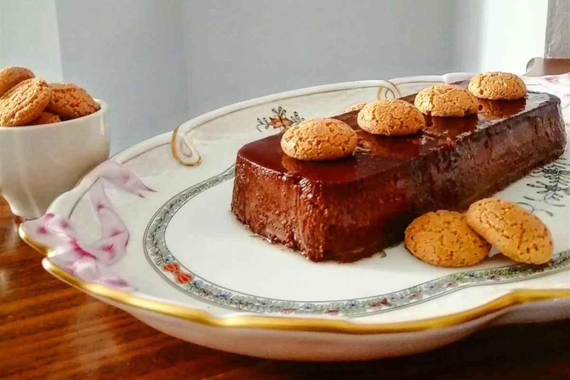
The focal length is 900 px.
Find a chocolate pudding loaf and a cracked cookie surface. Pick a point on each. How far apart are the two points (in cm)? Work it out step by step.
Chocolate pudding loaf: pixel (391, 176), depth ≈ 44.7 cm
Cracked cookie surface: pixel (445, 240), depth ≈ 41.7 cm
Difference in the image plane ≈ 3.7 cm
Depth difference = 44.7 − 41.7 = 3.0 cm
Total distance = √(difference in the image plane² + depth difference²) = √(3.7² + 3.0²) = 4.8 cm
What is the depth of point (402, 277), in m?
0.411
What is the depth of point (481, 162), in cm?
50.7
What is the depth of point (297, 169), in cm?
44.4
